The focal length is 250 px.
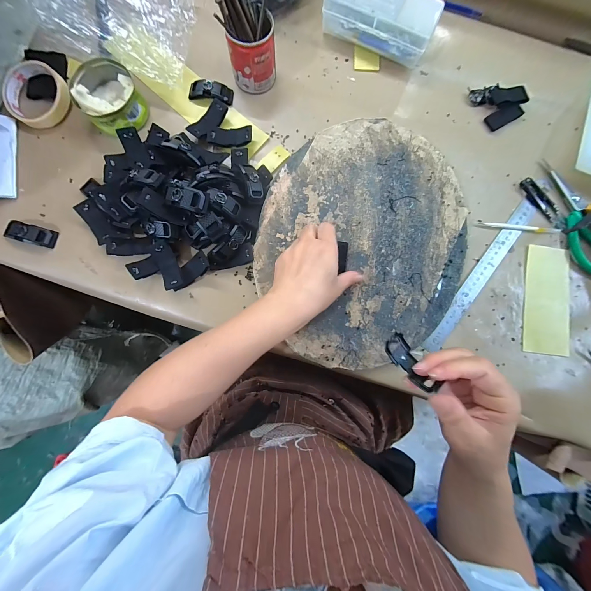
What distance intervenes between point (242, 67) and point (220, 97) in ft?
0.163

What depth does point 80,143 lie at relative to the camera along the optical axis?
38.0cm

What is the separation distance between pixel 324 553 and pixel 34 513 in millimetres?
194

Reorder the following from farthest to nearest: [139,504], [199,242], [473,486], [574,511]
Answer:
[574,511]
[199,242]
[473,486]
[139,504]

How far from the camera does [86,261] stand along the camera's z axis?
0.350 m

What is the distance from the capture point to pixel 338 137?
1.219ft

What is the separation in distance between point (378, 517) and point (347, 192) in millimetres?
370

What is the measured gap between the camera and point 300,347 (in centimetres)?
33.3

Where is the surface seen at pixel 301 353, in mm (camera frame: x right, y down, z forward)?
(8, 76, 331)

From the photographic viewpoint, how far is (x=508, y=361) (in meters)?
0.358

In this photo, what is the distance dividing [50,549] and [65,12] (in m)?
0.602

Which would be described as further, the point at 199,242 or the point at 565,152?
the point at 565,152

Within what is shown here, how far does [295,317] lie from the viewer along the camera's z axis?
0.843 feet

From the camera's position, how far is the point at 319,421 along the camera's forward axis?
0.356 m

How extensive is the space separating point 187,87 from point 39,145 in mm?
237

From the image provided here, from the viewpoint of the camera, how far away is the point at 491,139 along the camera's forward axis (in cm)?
40.1

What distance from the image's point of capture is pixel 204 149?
1.235ft

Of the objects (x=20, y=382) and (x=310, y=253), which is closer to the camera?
(x=310, y=253)

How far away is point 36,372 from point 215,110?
2.500ft

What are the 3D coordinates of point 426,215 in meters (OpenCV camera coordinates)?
(0.190, -0.116, 0.362)

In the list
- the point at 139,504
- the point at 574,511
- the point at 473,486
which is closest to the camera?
the point at 139,504

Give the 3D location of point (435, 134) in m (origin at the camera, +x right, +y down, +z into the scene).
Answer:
(0.220, -0.253, 0.394)
